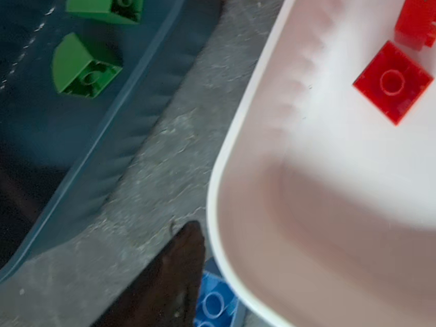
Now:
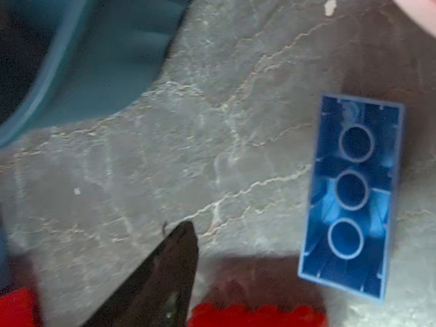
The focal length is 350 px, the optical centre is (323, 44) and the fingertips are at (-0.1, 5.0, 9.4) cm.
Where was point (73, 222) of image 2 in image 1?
[15, 315]
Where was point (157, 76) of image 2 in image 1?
[97, 214]
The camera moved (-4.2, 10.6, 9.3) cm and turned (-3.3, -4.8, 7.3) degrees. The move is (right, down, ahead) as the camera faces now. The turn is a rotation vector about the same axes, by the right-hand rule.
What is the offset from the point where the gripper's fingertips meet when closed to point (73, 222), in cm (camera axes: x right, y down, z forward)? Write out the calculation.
In image 1: (15, 315)
Lens distortion: small, but non-square pixels can throw off triangulation
Depth by eye ~ 19.3 cm
Right of the camera ~ -13.8 cm
Down from the camera ~ 9.2 cm
From the fingertips = (right, down, depth) - fingertips = (-13.8, 9.2, 19.3) - (-0.1, 5.0, 9.4) = (-13.7, 4.2, 9.9) cm
Between the fingers? no
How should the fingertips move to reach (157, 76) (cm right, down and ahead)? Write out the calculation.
In image 1: (97, 214)
Lens distortion: small, but non-square pixels can throw off triangulation
Depth by eye ~ 18.6 cm
Right of the camera = (x - centre x) * depth / focal length = (157 - 323) * 18.6 / 350 = -8.8 cm
Down from the camera = (y - centre y) * depth / focal length = (76 - 44) * 18.6 / 350 = 1.7 cm
From the fingertips = (right, down, depth) - fingertips = (-8.8, 1.7, 18.6) - (-0.1, 5.0, 9.4) = (-8.7, -3.3, 9.2) cm
Between the fingers? no
